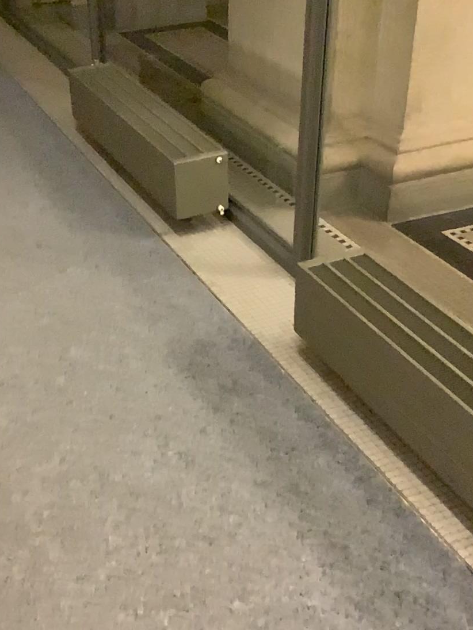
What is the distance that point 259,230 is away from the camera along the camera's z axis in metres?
3.04

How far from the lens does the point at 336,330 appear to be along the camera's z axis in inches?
92.3

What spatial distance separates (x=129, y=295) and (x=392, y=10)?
1363 mm

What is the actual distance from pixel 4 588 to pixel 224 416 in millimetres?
716

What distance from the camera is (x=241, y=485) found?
6.81ft

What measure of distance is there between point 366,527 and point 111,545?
537mm

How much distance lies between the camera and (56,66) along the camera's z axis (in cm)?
483

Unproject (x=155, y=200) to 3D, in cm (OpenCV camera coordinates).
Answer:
(-29, -42, 330)

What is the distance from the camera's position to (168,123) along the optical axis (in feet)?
10.9

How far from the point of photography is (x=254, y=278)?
115 inches

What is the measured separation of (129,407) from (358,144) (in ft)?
5.09

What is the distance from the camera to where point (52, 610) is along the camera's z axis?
1.76 metres

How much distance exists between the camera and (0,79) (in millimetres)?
4668

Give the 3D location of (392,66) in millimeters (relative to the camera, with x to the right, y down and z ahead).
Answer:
(547, -874, 3249)

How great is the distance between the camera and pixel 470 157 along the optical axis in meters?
3.37

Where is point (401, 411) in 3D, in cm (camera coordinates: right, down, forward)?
(37, 22, 212)

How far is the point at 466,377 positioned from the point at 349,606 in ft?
1.71
